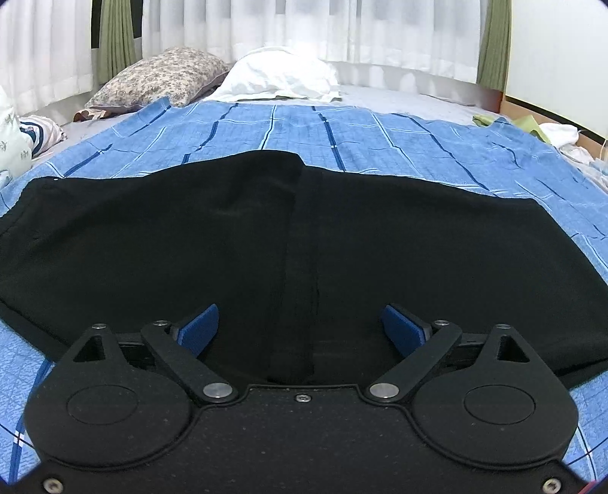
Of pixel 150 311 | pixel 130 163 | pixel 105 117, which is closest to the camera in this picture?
pixel 150 311

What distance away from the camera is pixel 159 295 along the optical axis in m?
0.150

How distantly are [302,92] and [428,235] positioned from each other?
0.817 meters

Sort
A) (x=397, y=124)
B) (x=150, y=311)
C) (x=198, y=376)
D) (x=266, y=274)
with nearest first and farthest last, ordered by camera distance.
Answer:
(x=198, y=376)
(x=150, y=311)
(x=266, y=274)
(x=397, y=124)

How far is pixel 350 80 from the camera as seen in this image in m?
1.400

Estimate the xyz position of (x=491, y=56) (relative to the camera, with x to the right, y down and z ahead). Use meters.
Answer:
(1.089, -1.062, 1.101)

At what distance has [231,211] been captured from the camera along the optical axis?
21.4 cm

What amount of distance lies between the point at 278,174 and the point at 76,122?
1.260 m

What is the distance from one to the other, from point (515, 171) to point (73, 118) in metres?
1.609

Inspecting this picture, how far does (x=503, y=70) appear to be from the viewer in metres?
1.075

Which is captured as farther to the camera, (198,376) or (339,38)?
(339,38)

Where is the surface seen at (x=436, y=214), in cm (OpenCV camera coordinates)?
(11.5, -2.3, 22.6)

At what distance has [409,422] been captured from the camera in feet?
0.154

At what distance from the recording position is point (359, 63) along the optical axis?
131.1 centimetres

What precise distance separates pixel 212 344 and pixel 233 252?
6.8 cm

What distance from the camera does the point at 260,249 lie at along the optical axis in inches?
7.26

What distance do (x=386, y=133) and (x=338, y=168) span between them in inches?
7.49

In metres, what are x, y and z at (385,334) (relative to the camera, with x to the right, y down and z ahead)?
(0.042, 0.048, 0.136)

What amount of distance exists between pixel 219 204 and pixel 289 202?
56mm

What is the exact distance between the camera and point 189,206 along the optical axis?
217 mm

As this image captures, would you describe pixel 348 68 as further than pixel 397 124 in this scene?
Yes

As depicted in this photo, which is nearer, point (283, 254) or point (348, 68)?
point (283, 254)

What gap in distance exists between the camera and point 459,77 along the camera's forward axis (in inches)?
49.75
